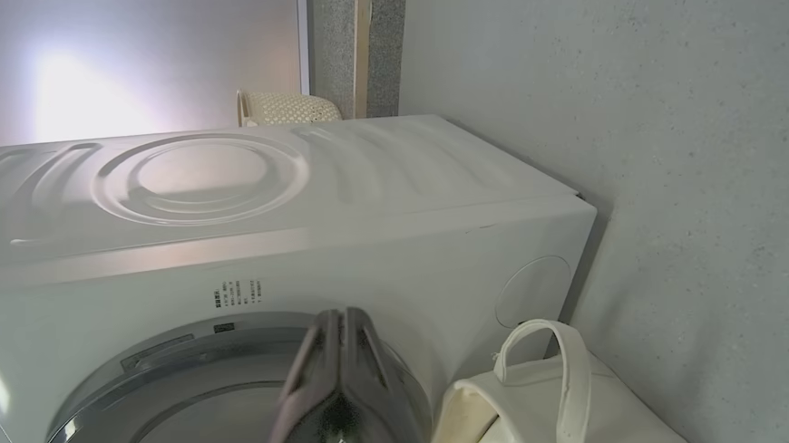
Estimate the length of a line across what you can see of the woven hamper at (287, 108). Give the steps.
Real span ~ 22.2 cm
Endpoints: (237, 108), (338, 108)
Apparent span = 338 - 237 = 101 px
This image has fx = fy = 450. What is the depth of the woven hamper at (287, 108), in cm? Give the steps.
Distance from the camera = focal length * real span / apparent span = 450 * 22.2 / 101 = 98.9 cm
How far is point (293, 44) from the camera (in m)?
1.16
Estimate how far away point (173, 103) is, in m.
1.13
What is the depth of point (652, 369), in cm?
49.4
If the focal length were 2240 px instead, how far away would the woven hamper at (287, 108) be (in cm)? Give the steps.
Distance from the camera = focal length * real span / apparent span = 2240 * 22.2 / 101 = 492.4 cm
